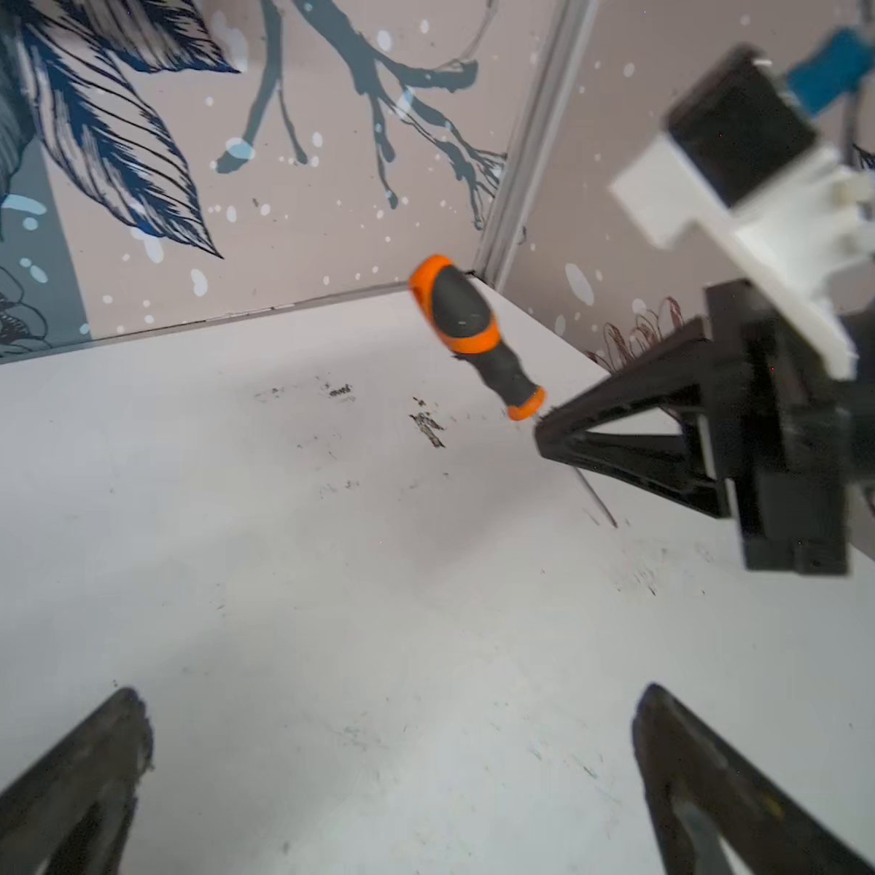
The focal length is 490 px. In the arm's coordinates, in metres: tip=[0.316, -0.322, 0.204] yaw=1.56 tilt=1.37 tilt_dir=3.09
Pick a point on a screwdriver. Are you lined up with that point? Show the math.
Screwdriver: at (455, 308)
Spot straight below the gripper: below the picture
Error right in the picture ≈ 0.030 m
Error up in the picture ≈ 0.148 m
Picture right, in the arm's axes = (cos(yaw), sin(yaw)) = (cos(1.56), sin(1.56)) = (0.011, 1.000)
Picture up, in the arm's axes = (-sin(yaw), cos(yaw)) = (-1.000, 0.011)
Move = error right × picture right + error up × picture up = 0.030 × (0.011, 1.000) + 0.148 × (-1.000, 0.011) = (-0.148, 0.032) m
Target = tip + move = (0.316, -0.322) + (-0.148, 0.032) = (0.168, -0.290) m
Length of the move = √((-0.148)² + 0.032²) = 0.151 m
Lined up (within 0.02 m)? 0.151 ≥ 0.02, so no
